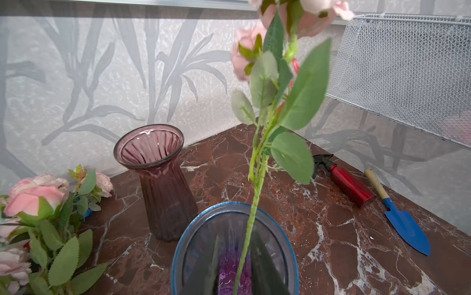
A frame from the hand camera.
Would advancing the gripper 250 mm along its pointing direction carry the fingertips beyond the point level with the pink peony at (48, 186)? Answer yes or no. Yes
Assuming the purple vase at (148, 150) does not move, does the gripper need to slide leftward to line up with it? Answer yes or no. Yes
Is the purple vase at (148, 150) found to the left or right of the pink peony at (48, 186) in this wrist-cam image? Right
